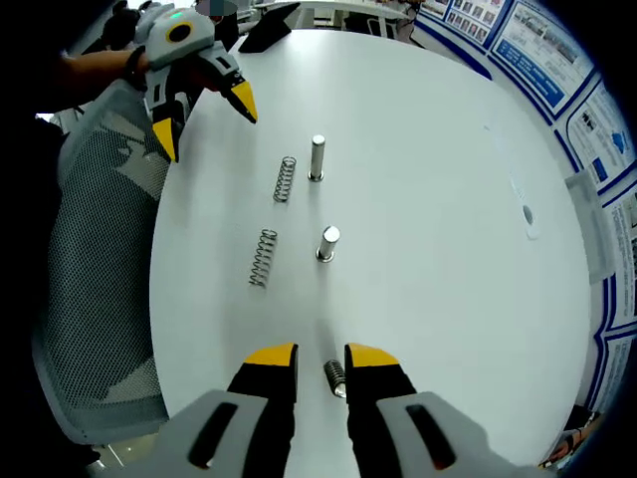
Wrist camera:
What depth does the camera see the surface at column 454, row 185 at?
242 millimeters

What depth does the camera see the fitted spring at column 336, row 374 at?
143 millimeters

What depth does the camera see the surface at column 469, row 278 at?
207 millimeters

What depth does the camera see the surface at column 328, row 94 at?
274 millimeters

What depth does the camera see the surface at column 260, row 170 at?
223 millimeters

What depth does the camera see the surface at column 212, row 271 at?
188 millimeters

